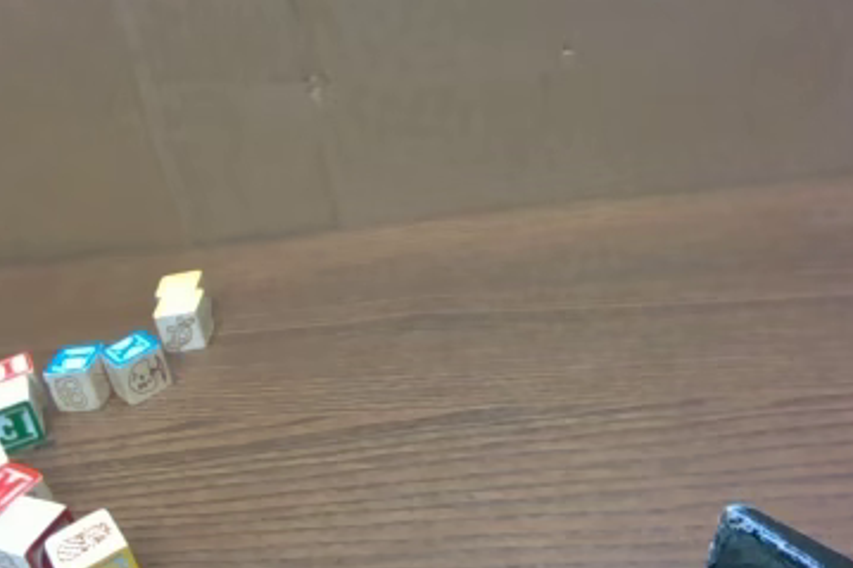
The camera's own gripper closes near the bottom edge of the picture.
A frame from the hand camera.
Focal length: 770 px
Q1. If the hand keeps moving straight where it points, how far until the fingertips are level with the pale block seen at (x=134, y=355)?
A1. 33.0 cm

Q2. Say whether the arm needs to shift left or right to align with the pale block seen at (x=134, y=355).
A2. left

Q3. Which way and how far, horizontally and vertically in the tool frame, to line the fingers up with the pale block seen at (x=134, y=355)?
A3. left 12.1 cm, down 17.2 cm

